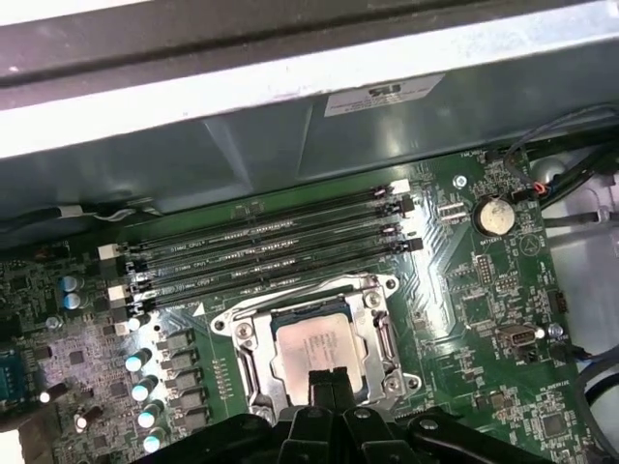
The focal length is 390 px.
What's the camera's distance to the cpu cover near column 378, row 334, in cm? Around 20.2 centimeters
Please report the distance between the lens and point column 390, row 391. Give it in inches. Around 8.0 inches
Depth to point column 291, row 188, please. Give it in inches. Around 8.1 inches
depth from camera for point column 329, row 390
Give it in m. Around 0.137 meters
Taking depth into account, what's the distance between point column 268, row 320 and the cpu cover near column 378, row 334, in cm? Around 5.8 centimeters
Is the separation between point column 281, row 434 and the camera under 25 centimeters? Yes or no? Yes
